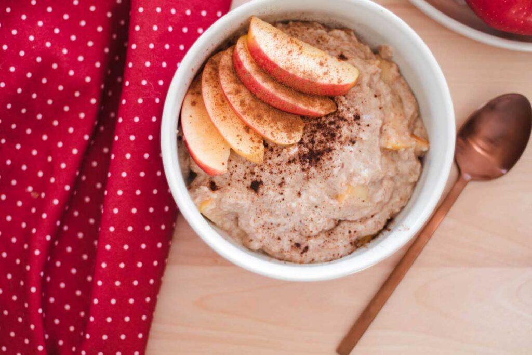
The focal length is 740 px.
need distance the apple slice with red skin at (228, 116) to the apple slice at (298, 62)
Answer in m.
0.046
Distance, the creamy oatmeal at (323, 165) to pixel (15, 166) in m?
0.184
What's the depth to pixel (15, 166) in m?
0.439
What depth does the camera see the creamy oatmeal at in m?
0.394
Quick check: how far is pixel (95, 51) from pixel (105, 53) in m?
0.006
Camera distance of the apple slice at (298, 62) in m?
0.384
